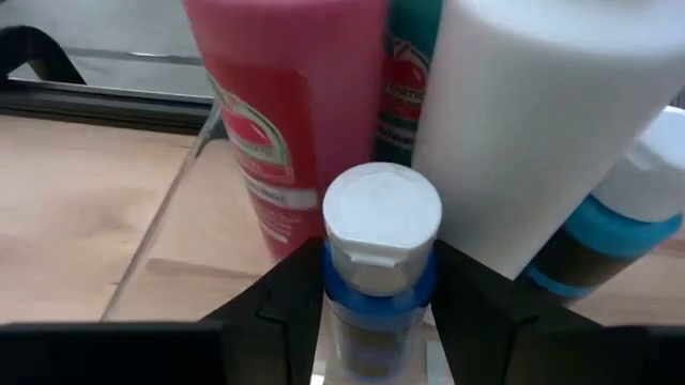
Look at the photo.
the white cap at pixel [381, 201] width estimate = 2.4 cm.
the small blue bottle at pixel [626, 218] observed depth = 10.3 cm.
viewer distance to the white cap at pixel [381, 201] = 8.0 cm.
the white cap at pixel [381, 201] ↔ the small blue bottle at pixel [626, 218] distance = 7.9 cm.
